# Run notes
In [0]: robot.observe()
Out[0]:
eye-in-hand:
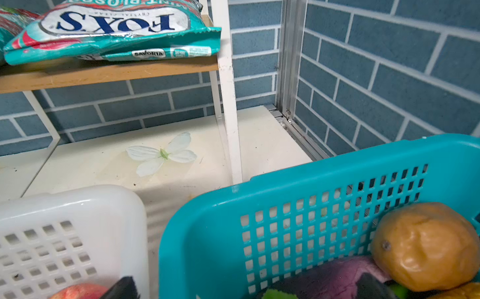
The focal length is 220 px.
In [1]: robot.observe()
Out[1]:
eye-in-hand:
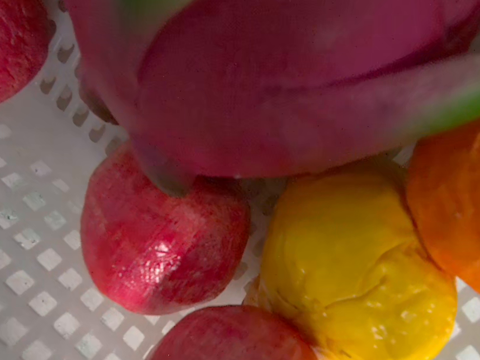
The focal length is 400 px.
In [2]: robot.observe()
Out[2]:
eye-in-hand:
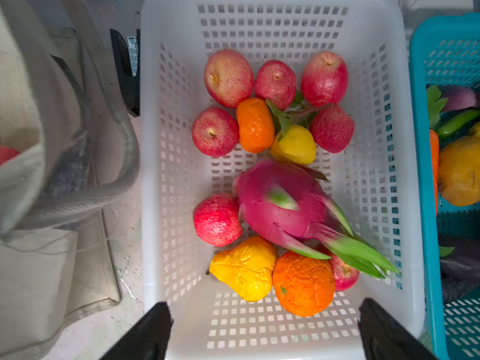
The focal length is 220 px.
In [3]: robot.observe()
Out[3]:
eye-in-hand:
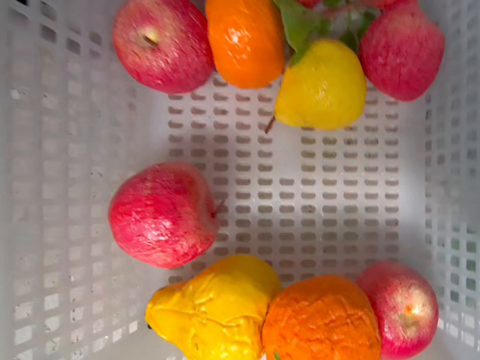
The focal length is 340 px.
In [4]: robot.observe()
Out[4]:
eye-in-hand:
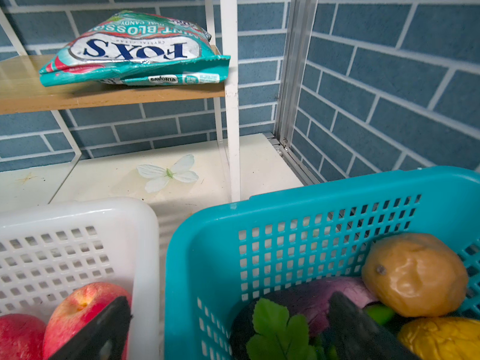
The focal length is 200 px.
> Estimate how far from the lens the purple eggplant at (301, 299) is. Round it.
18 cm
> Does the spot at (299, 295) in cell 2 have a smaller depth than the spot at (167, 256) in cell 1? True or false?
False
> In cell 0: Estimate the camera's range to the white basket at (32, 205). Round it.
15 cm
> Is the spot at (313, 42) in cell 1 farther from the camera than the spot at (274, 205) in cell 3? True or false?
False
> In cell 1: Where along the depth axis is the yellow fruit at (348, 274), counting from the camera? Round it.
10 cm
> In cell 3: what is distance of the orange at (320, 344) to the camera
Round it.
15 cm
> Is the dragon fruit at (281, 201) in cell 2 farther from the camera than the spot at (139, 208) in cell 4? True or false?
True
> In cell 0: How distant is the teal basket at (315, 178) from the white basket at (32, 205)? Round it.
19 cm
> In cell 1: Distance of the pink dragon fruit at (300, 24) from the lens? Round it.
7 cm
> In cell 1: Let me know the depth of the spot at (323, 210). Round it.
11 cm
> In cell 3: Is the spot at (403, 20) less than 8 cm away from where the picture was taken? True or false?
False
